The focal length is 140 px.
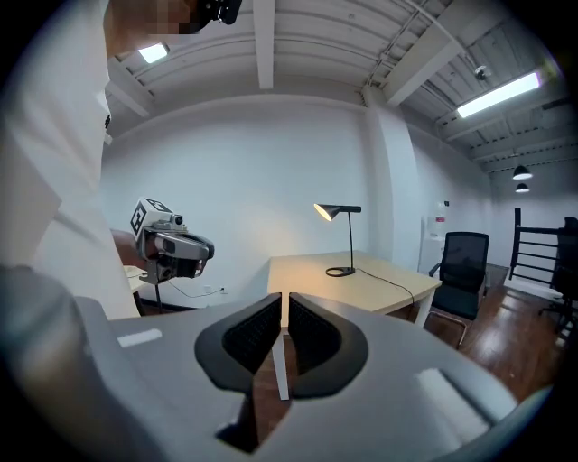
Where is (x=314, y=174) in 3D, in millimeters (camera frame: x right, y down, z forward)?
(256, -560, 1344)

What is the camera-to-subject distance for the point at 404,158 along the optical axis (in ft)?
3.942

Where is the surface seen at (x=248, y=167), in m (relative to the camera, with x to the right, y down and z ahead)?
(-0.415, -0.619, 1.277)

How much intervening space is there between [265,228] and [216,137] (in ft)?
3.776

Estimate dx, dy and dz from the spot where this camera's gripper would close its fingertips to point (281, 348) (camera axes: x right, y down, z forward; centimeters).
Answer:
(-2.9, 45.1, 35.6)

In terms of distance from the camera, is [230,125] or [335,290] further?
[230,125]

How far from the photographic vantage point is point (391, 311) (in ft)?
1.431

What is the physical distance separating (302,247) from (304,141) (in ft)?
3.726

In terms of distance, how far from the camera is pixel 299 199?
1340 millimetres

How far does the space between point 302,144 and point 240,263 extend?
139.8 centimetres

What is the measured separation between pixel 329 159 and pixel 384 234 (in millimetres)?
1021

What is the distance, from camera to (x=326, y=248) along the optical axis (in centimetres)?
138.8

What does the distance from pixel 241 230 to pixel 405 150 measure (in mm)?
2077

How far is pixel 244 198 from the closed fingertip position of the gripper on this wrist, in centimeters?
131.1

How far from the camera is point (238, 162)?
126.5 cm

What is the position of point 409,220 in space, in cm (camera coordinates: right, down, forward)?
(132.3, -8.9, 122.6)

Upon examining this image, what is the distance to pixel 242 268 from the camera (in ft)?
4.336

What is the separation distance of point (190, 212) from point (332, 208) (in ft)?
4.520

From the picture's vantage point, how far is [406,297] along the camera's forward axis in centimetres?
45.1

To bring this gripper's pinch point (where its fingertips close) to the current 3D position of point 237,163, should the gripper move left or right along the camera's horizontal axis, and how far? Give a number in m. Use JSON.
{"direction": "left", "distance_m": 0.522}

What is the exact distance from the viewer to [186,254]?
0.176 m

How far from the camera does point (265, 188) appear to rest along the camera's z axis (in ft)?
4.275

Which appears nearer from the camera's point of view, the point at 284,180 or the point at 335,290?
the point at 335,290

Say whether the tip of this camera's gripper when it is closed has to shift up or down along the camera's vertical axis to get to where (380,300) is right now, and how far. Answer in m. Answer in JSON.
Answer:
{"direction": "down", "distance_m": 0.250}
